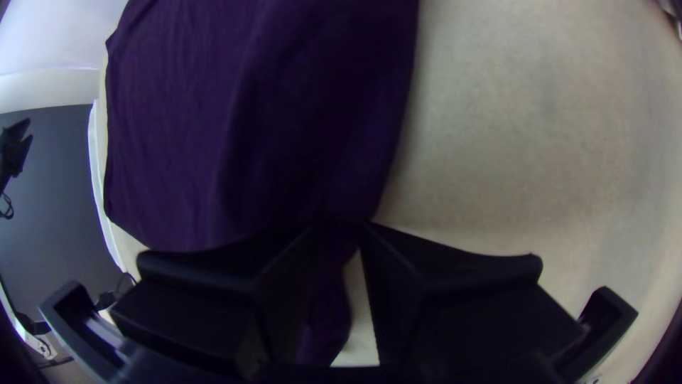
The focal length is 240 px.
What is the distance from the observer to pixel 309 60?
0.322ft

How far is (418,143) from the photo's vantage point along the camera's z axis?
107mm

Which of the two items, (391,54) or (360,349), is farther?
(360,349)

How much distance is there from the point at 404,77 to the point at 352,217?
69mm

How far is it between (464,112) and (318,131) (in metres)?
0.066

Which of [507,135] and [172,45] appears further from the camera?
[172,45]

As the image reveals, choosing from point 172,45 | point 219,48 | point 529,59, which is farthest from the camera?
point 172,45

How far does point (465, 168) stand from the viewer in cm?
9.9

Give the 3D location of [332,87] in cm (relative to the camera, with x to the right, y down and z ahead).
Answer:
(-0.4, -3.3, 10.3)

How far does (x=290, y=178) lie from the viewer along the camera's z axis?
0.113 metres

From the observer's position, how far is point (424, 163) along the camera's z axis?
4.23 inches

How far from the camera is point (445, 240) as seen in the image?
10.7cm

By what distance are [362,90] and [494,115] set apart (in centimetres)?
6.1

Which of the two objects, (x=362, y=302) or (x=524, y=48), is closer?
(x=524, y=48)

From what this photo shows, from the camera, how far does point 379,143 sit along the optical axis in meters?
0.107

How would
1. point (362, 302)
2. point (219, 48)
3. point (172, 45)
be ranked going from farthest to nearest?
point (172, 45) > point (219, 48) > point (362, 302)

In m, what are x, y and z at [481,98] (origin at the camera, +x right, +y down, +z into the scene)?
(0.061, -0.028, 0.092)

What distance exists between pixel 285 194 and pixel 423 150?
0.221ft

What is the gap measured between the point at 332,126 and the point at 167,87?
0.183m

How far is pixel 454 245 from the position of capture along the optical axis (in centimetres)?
10.5

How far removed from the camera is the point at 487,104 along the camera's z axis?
91mm

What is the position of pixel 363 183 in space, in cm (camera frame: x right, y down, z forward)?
(1.0, 0.9, 11.1)
